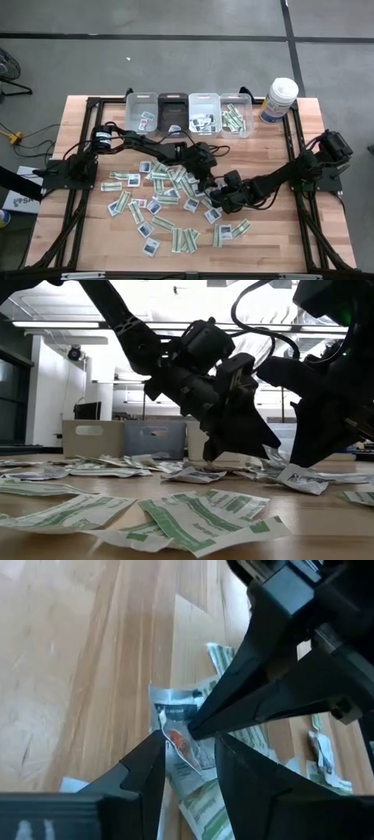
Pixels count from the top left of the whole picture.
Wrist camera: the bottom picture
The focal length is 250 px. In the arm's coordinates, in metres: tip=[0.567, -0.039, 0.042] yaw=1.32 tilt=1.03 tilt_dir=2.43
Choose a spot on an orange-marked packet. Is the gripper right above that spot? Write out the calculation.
Orange-marked packet: pixel (181, 746)
Where the gripper would land: (168, 757)
Offset right in the picture ≈ 0.008 m
Offset up in the picture ≈ 0.006 m
Picture right, in the arm's axes = (cos(yaw), sin(yaw)) = (cos(1.32), sin(1.32)) = (0.248, 0.969)
Picture up, in the arm's axes = (-sin(yaw), cos(yaw)) = (-0.969, 0.248)
Move = offset right · picture right + offset up · picture up = 0.008 · (0.248, 0.969) + 0.006 · (-0.969, 0.248) = (-0.004, 0.009) m
Target = tip + move = (0.567, -0.039) + (-0.004, 0.009) = (0.563, -0.030) m
Distance to move = √((-0.004)² + 0.009²) = 0.010 m
Lined up (within 0.02 m)? 0.010 < 0.02, so yes
